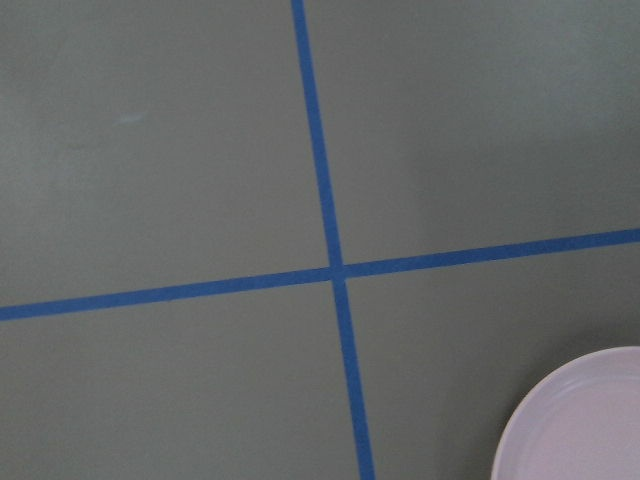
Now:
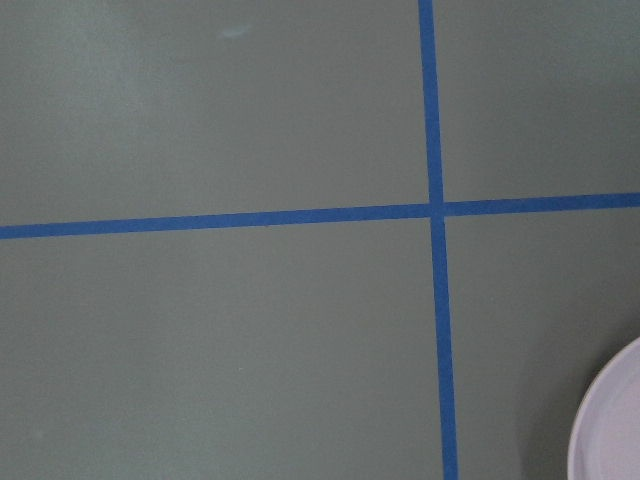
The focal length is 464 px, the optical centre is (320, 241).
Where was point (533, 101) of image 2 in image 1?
[415, 166]
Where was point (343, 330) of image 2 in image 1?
[253, 404]
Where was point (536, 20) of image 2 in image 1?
[410, 96]
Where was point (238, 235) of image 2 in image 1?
[139, 313]
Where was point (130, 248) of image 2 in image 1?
[23, 337]
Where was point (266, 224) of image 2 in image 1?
[168, 300]
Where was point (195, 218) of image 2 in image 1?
[93, 299]
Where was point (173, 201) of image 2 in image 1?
[70, 284]
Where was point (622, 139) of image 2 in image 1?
[498, 195]
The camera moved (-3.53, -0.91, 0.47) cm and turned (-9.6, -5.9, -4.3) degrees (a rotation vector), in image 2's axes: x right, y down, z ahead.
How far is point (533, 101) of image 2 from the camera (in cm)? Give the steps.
Match in image 1: (415, 166)
Lens distortion: small
With the camera's turn undone = (415, 166) rotated by (9.6, 5.9, 4.3) degrees = (480, 90)
Parallax in x = 480 - 533 = -53 px
Pixels from centre = 480 - 320 = 160 px
Depth = (focal length * move right - pixels from centre * move ahead) / parallax = (464 * (-3.53) - 160 * 0.47) / (-53) = (-1637.92 - 75.2) / (-53) = -1713.12 / (-53) = 32.3 cm
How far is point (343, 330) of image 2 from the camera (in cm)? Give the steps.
Match in image 1: (253, 404)
Lens distortion: small
With the camera's turn undone = (253, 404) rotated by (9.6, 5.9, 4.3) degrees = (295, 316)
Parallax in x = 295 - 343 = -48 px
Pixels from centre = 295 - 320 = -25 px
Depth = (focal length * move right - pixels from centre * move ahead) / parallax = (464 * (-3.53) - (-25) * 0.47) / (-48) = (-1637.92 - (-11.75)) / (-48) = -1626.17 / (-48) = 33.9 cm
